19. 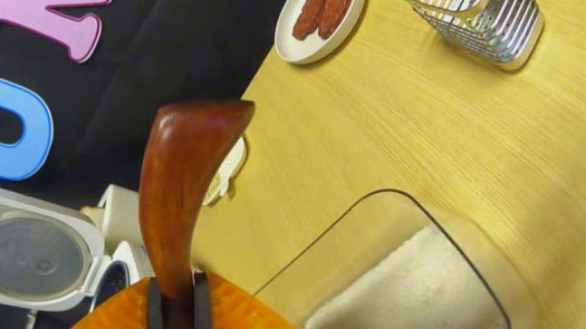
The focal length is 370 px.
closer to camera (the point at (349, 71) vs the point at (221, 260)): the point at (349, 71)
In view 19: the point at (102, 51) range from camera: 65 cm
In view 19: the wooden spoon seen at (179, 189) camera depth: 10 cm
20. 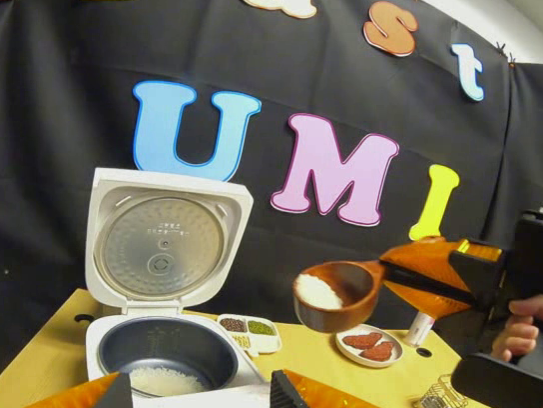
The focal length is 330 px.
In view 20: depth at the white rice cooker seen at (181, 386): 43 cm
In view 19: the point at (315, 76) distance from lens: 54 cm
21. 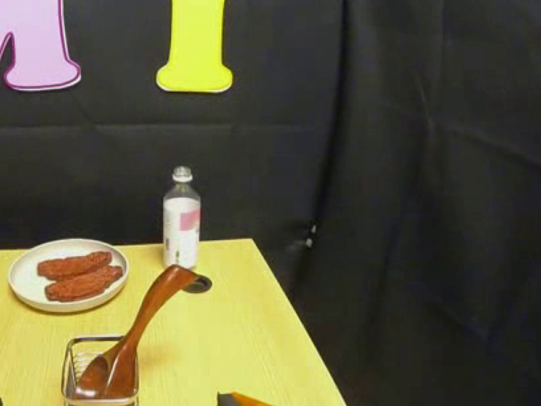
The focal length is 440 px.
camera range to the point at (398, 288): 92 cm
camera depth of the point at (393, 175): 92 cm
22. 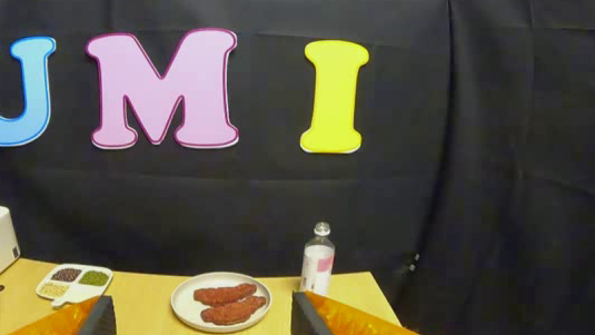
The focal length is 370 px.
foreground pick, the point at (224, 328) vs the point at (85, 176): the point at (224, 328)
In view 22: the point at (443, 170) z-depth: 100 cm
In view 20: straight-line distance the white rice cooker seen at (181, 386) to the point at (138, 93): 75 cm
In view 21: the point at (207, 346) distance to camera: 54 cm
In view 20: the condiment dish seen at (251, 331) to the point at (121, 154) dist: 60 cm
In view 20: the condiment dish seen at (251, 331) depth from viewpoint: 73 cm
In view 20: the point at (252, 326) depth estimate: 76 cm
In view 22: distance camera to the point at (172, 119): 81 cm
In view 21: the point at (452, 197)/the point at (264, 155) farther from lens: the point at (264, 155)
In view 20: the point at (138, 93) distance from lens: 72 cm
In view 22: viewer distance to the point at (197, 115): 82 cm
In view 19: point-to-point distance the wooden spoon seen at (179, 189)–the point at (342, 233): 31 cm
